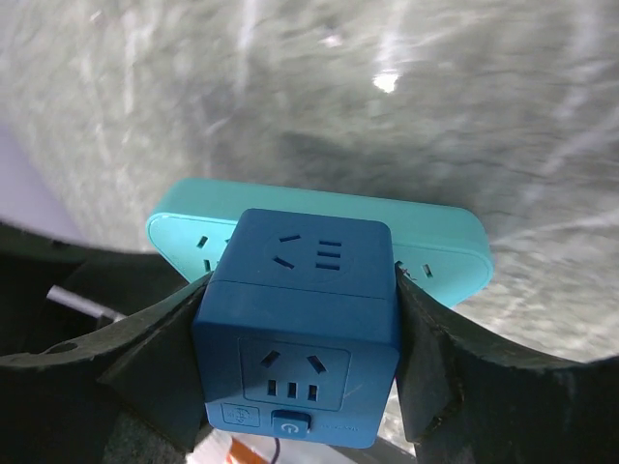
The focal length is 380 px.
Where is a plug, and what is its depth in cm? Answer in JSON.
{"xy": [295, 329], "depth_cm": 10.3}
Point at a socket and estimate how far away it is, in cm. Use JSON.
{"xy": [441, 246], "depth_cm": 15.2}
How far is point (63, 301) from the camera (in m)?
0.224
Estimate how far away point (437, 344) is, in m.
0.080
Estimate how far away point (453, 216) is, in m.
0.166
